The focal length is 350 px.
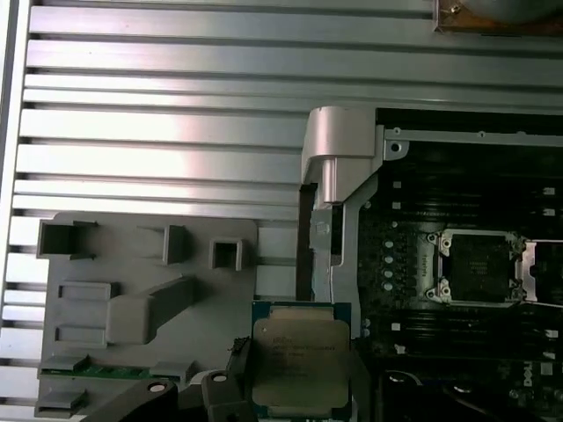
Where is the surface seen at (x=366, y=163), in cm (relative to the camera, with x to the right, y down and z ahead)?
(5.1, -3.0, 20.4)

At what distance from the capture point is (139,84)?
384 mm

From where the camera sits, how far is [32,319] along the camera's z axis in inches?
14.54

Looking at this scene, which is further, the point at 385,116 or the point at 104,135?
the point at 104,135

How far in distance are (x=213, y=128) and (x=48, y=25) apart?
22.5 centimetres

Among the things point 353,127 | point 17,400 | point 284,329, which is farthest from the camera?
point 17,400

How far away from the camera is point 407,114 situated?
0.665 feet

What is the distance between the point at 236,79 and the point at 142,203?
0.555 ft

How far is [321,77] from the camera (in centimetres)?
38.2

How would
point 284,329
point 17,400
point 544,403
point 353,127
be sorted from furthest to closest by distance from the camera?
point 17,400 → point 544,403 → point 353,127 → point 284,329

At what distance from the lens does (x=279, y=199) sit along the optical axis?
0.374 meters

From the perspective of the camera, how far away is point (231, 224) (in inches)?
14.48

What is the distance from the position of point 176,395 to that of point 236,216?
274 mm

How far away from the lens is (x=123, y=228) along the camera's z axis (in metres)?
0.368

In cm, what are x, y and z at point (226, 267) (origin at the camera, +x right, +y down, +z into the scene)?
(-5.4, 5.4, 35.6)

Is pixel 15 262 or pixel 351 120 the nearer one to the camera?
pixel 351 120

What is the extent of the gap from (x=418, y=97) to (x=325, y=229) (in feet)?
0.810

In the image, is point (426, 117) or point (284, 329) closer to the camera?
point (284, 329)

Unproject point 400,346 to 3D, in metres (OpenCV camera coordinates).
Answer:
(0.115, 0.126, 0.330)

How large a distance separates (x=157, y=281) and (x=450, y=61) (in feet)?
1.300

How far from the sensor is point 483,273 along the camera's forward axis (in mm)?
341

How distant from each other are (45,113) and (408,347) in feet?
1.496

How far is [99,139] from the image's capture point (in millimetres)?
381
